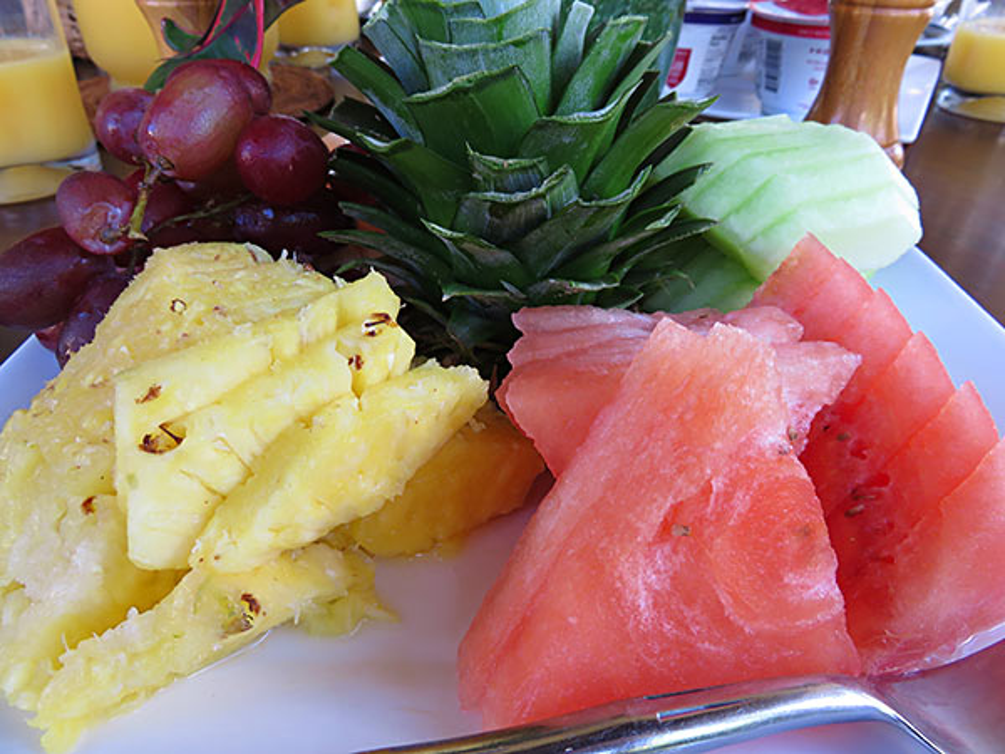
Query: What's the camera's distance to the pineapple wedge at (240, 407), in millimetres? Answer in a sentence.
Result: The camera is separated from the pineapple wedge at (240, 407) by 187 mm.
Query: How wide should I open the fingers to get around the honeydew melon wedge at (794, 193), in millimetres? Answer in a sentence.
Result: The width across the honeydew melon wedge at (794, 193) works out to 50 mm.
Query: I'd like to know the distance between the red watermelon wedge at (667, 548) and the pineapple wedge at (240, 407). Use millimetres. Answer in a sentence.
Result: The pineapple wedge at (240, 407) lies at a distance from the red watermelon wedge at (667, 548) of about 90 mm.
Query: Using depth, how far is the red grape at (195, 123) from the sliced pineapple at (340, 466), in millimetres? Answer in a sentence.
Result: The distance of the red grape at (195, 123) from the sliced pineapple at (340, 466) is about 128 mm.
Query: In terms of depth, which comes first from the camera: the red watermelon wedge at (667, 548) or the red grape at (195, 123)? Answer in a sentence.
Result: Of the red watermelon wedge at (667, 548) and the red grape at (195, 123), the lower depth value goes to the red watermelon wedge.
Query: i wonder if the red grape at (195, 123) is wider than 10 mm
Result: Yes.
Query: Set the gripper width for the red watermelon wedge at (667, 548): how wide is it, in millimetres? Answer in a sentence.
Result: The real-world width of the red watermelon wedge at (667, 548) is close to 84 mm.
